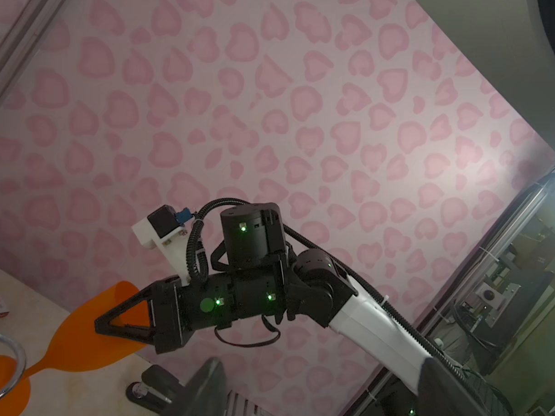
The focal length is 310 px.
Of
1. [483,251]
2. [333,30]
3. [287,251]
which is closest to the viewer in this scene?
[287,251]

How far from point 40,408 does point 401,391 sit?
1.780 feet

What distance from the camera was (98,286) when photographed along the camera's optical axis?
743mm

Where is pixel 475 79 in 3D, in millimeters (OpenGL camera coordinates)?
(460, 281, -647)

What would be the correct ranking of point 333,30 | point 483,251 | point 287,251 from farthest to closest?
point 483,251, point 333,30, point 287,251

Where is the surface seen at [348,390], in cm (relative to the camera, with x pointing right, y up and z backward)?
(19.0, -44.6, -79.2)

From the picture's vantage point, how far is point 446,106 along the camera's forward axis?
0.66 meters

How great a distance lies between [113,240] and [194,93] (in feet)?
1.14

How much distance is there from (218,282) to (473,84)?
0.69m

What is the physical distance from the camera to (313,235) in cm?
72.2

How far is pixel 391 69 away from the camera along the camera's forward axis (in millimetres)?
650

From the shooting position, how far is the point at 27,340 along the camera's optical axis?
59.0cm

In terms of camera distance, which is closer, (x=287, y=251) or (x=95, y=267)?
(x=287, y=251)

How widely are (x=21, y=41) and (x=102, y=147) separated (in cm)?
20.7

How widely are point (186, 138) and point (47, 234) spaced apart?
348 mm

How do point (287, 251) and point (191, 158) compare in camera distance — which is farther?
point (191, 158)

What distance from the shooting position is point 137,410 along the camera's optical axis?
1.991 ft

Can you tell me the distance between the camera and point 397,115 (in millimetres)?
668

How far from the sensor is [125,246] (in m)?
0.73

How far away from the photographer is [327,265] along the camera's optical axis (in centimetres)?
36.1

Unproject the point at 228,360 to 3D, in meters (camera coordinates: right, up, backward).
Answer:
(-0.113, -0.345, -0.776)

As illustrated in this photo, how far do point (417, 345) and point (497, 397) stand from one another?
65.5cm
